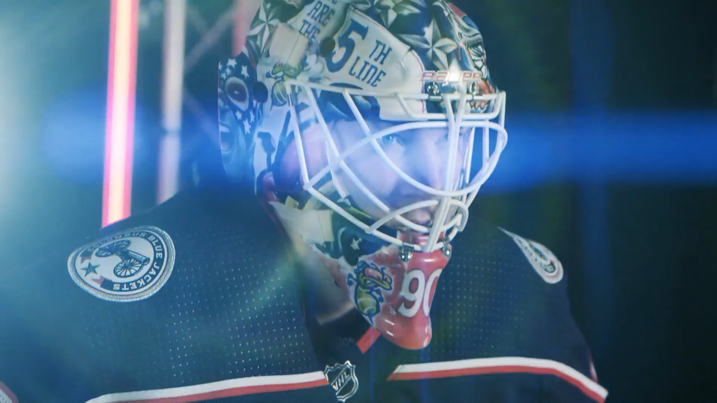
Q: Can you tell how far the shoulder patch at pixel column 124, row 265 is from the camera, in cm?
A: ~107.9cm
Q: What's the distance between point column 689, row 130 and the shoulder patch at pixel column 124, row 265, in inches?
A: ~29.7in
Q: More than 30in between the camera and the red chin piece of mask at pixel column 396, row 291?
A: Yes
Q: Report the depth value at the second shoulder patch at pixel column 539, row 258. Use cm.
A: ~129.5cm
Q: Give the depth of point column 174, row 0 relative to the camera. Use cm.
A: ~112.4cm
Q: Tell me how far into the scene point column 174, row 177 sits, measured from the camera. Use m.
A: ~1.138m
